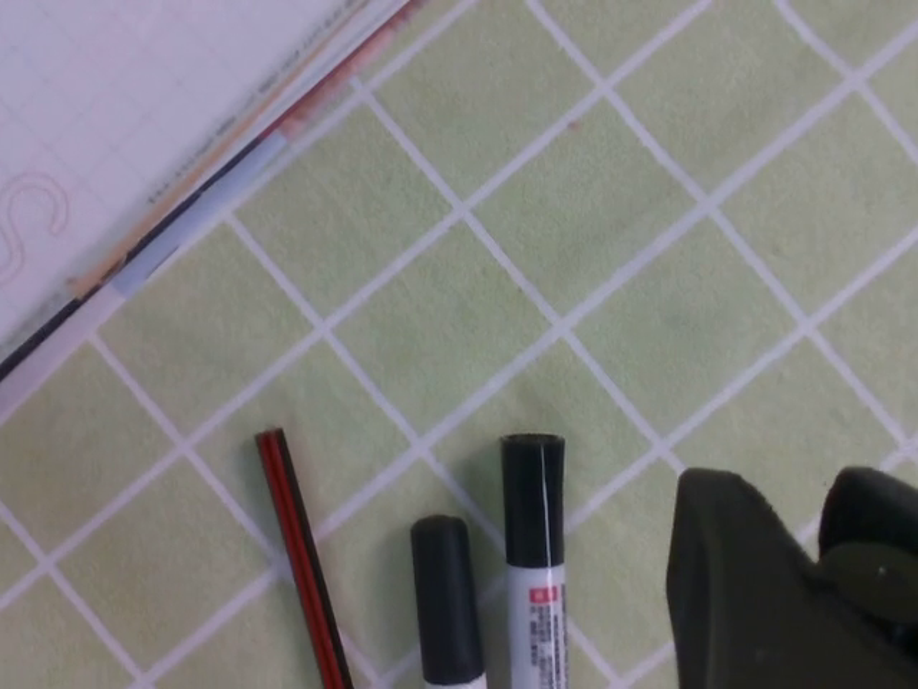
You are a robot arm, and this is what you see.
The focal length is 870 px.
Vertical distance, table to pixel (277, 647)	0 centimeters
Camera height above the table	22 centimeters
